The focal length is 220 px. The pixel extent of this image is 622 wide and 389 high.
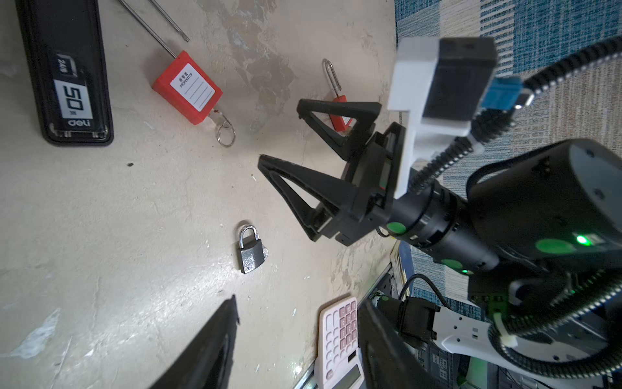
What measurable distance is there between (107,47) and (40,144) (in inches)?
3.28

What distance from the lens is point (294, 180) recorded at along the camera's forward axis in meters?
0.166

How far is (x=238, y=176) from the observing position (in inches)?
10.13

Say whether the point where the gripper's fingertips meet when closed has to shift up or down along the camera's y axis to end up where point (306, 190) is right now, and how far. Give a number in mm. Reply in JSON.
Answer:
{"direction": "up", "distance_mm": 50}

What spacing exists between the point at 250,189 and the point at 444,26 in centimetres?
69.2

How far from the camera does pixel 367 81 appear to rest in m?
0.495

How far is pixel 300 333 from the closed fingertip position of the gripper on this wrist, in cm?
30.3

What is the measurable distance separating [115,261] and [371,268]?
0.501 m

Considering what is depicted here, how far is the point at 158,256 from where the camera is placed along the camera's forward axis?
0.200 m

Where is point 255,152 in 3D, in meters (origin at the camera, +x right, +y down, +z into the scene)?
(-0.054, -0.042, 0.275)

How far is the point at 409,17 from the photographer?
64.1 cm

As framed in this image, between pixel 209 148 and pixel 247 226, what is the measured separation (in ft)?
0.310

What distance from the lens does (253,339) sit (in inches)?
11.03

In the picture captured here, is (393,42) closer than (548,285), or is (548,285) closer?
(548,285)

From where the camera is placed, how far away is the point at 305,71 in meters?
0.338

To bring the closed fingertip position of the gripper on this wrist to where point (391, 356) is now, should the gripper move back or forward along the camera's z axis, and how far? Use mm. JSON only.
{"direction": "back", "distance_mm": 31}

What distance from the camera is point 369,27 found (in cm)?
49.6

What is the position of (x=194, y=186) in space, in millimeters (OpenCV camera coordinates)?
(-106, -1, 221)

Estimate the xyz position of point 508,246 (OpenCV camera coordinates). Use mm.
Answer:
(141, 36, 146)

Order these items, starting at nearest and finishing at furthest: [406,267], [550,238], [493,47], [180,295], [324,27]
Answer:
1. [493,47]
2. [550,238]
3. [180,295]
4. [324,27]
5. [406,267]

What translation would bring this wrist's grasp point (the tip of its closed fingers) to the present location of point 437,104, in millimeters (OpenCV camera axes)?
(73, -92, 19)

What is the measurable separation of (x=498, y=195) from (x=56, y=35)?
281mm

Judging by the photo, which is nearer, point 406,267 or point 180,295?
point 180,295

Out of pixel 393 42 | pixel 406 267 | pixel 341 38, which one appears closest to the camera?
pixel 341 38

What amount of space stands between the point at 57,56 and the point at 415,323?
0.578 m

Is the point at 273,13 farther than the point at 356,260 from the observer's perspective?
No

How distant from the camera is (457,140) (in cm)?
12.6
